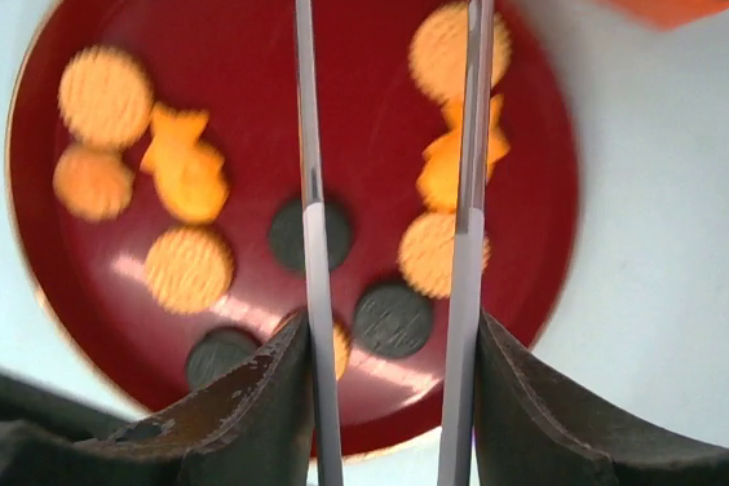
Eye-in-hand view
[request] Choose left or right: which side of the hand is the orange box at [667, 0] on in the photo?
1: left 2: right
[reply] 2
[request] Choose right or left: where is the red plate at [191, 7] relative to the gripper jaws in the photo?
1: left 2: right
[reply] 1
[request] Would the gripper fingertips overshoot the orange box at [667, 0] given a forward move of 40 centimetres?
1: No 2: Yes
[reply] 2
